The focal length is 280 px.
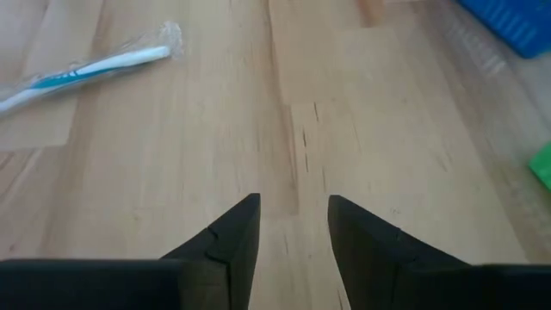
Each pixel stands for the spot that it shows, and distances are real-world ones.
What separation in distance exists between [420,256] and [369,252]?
0.042 feet

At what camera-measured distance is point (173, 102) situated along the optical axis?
186mm

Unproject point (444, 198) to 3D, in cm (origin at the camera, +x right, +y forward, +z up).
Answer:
(9.5, 15.4, -2.3)

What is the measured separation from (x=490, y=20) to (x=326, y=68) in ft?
0.414

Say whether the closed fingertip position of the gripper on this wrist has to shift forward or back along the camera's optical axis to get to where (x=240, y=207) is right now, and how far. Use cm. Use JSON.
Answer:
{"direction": "back", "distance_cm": 1.9}

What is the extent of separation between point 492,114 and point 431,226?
0.090 m

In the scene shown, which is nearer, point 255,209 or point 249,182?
point 255,209

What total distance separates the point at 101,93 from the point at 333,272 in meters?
0.187

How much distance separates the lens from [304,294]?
13.4 cm

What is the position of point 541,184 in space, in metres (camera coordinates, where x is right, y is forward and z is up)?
(0.150, 0.156, -0.015)

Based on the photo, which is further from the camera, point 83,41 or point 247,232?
point 83,41

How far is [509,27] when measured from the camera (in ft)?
0.630

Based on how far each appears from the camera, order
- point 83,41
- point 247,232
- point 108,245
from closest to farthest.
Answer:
1. point 247,232
2. point 108,245
3. point 83,41

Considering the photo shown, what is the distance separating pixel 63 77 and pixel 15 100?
0.113ft

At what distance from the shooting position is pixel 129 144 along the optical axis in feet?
0.567

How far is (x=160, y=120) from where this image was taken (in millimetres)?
180

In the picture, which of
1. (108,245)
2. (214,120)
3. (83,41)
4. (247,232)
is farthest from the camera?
(83,41)

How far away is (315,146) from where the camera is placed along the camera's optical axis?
169 millimetres

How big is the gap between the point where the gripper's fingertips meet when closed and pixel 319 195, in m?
0.049

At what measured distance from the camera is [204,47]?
0.681 feet

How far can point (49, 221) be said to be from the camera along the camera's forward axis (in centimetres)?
15.2

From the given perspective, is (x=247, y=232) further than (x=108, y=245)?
No

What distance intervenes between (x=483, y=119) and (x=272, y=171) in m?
0.138

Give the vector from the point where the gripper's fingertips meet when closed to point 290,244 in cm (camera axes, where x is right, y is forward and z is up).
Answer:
(-0.2, 3.6, -2.6)

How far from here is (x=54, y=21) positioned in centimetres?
22.4

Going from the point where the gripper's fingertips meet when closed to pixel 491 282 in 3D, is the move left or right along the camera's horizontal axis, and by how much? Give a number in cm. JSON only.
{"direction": "right", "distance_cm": 1.8}

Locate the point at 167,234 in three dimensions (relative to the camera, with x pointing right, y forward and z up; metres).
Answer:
(-0.056, 0.148, -0.041)
